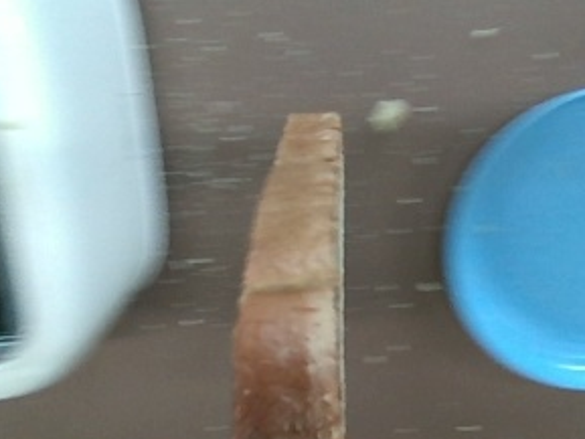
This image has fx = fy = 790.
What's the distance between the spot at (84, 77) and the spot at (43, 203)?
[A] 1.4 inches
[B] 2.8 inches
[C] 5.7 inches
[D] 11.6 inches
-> [B]
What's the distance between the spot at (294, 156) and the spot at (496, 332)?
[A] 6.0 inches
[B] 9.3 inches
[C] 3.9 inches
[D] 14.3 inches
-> [D]
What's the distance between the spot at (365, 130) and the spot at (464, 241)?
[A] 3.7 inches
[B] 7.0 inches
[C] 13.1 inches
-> [A]
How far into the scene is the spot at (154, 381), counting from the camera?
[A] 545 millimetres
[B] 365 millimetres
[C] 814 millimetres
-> [A]
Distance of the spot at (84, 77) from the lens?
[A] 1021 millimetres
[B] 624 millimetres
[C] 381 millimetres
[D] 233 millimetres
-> [C]
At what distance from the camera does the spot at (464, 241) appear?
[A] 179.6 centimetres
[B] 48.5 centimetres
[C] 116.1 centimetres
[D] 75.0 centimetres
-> [B]
